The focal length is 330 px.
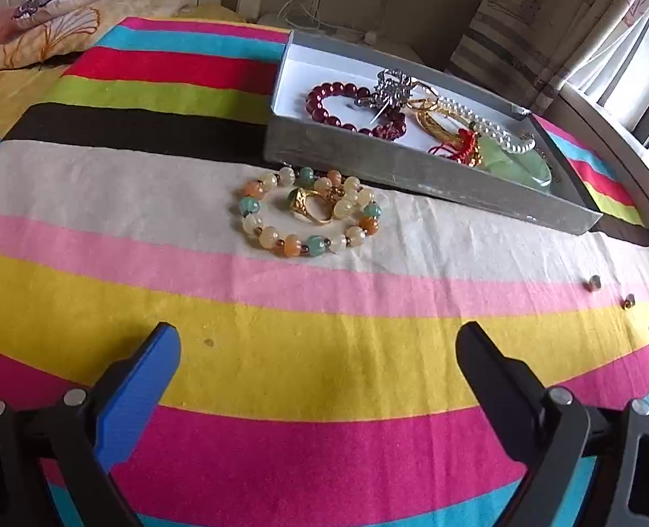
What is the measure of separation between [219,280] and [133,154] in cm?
9.6

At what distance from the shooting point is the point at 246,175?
0.171m

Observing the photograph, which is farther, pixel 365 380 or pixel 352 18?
pixel 352 18

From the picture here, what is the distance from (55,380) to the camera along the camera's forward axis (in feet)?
0.292

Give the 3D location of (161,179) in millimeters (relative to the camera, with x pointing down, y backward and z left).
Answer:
(-42, -155, 85)

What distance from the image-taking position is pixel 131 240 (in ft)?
0.430

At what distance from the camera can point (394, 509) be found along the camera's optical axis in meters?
0.098

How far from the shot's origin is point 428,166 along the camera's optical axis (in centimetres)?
18.0

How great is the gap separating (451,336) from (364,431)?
0.063 metres

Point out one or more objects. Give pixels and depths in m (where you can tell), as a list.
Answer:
- grey tray [407, 173]: 0.185 m
- dark red bead bracelet [353, 108]
- multicoloured bead bracelet [307, 214]
- striped blanket [266, 354]: 0.122 m

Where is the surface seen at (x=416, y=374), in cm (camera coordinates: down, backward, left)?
(4.8, -13.3, -3.9)

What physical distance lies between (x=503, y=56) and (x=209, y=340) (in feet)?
3.032

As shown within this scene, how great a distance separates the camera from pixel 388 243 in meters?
0.170

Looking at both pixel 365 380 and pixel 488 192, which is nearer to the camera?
pixel 365 380

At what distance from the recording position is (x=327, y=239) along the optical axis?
154 mm

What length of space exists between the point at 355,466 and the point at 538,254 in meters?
0.189

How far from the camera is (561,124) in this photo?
55.7 cm
